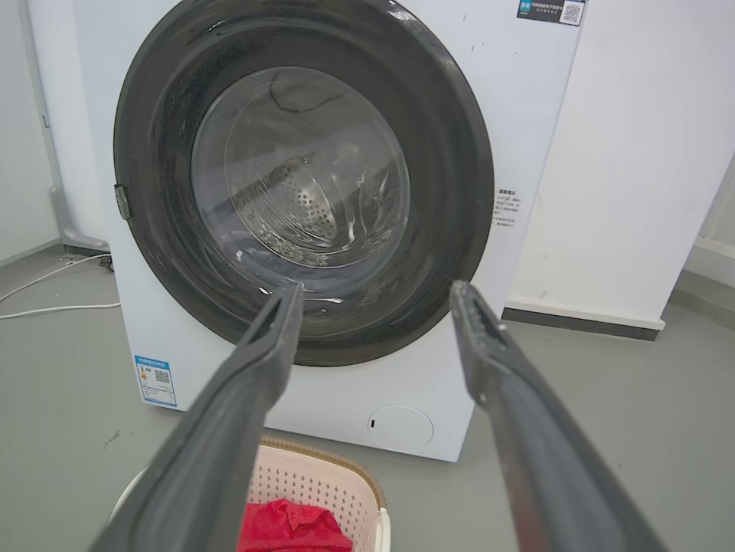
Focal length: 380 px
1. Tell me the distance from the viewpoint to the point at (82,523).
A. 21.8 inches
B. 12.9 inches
A. 21.8 inches
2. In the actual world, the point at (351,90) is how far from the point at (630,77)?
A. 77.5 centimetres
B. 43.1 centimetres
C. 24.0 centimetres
A. 77.5 centimetres
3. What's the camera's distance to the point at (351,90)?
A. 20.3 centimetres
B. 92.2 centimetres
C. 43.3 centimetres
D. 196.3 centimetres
C. 43.3 centimetres
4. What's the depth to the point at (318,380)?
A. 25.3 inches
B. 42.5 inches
A. 25.3 inches
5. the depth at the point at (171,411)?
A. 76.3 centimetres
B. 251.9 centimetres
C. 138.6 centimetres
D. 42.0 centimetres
A. 76.3 centimetres
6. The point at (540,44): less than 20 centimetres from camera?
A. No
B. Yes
A. No
